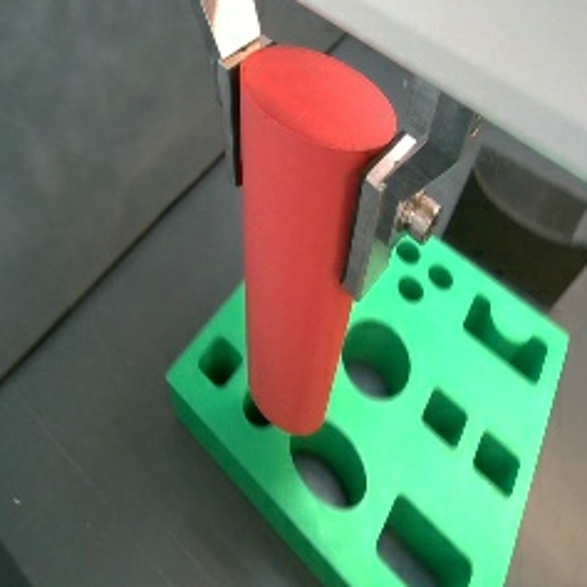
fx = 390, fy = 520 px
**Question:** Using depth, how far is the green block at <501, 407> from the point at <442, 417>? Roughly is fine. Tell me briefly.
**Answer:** About 4 cm.

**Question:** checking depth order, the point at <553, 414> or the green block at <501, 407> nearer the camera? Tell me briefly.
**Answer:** The green block at <501, 407>, I think.

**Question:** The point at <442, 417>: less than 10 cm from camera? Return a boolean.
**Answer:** false

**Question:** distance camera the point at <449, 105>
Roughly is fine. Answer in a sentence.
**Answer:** The point at <449, 105> sits about 10 cm away.

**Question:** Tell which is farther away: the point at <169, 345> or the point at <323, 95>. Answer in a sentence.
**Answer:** The point at <169, 345> sits farther back.

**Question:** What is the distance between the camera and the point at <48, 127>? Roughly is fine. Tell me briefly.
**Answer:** About 33 cm from the camera.

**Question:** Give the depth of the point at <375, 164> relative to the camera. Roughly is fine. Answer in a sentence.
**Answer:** The camera is 12 cm from the point at <375, 164>.

